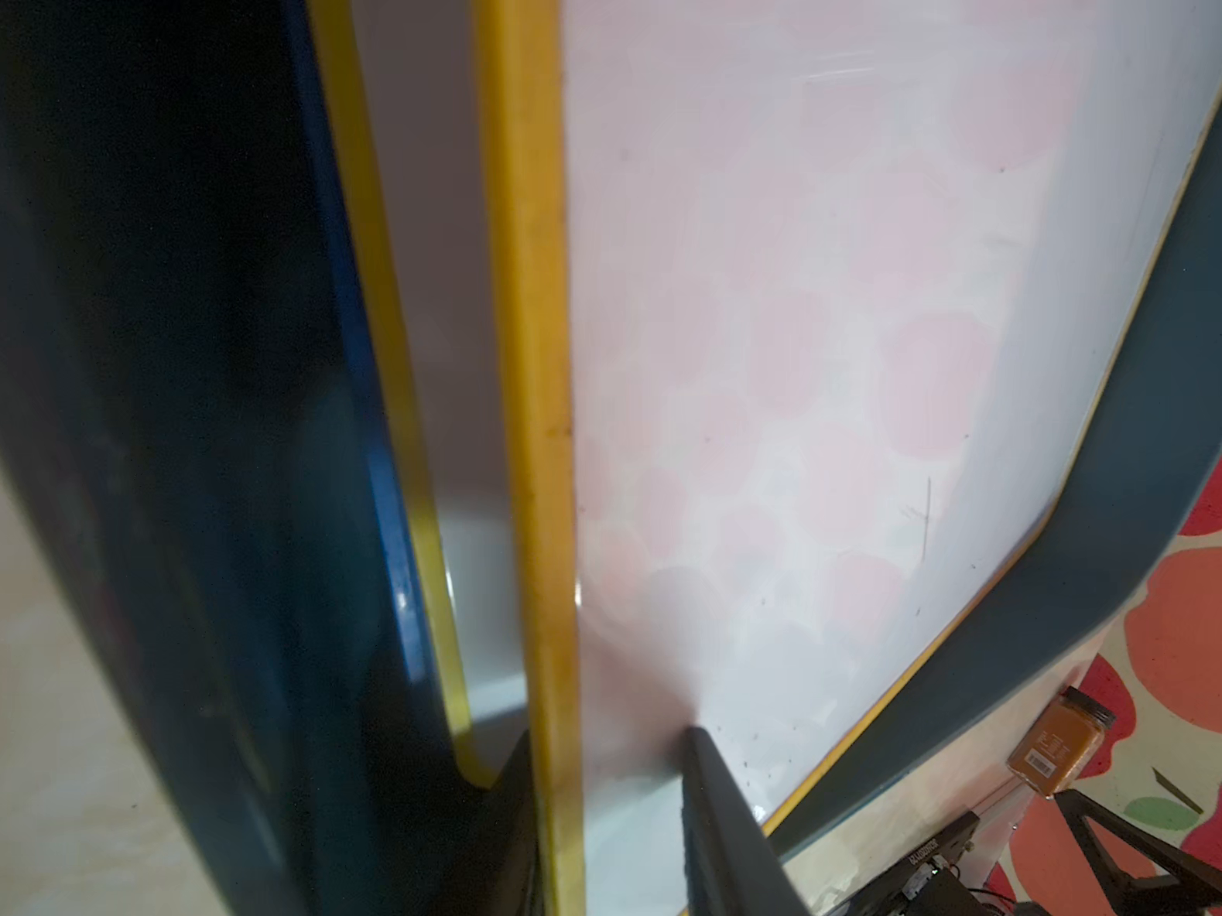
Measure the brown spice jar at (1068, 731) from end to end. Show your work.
Real span ≈ 10.6 cm
Endpoints: (1029, 785), (1093, 699)
Span in the image = √((1093 − 1029)² + (785 − 699)²) = 107 px
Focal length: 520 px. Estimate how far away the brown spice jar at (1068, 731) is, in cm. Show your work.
Depth = focal length × real span / span in the image = 520 × 10.6 / 107 = 51.5 cm
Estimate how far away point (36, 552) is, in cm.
10.2
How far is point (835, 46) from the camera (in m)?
0.062
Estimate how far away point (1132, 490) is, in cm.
21.2
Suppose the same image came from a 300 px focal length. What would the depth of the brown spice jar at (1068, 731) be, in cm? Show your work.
Depth = focal length × real span / span in the image = 300 × 10.6 / 107 = 29.7 cm
